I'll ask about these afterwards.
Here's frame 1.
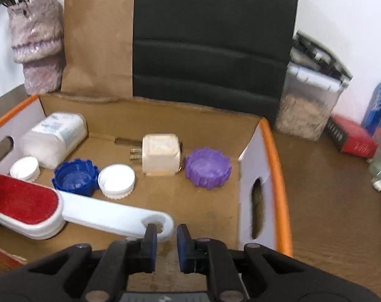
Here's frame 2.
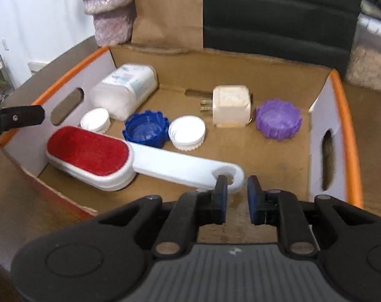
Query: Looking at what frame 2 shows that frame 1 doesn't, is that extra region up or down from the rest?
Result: down
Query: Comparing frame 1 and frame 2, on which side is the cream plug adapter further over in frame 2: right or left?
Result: right
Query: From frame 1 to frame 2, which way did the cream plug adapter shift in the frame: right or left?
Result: right
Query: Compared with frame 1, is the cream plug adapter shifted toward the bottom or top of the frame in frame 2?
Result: top
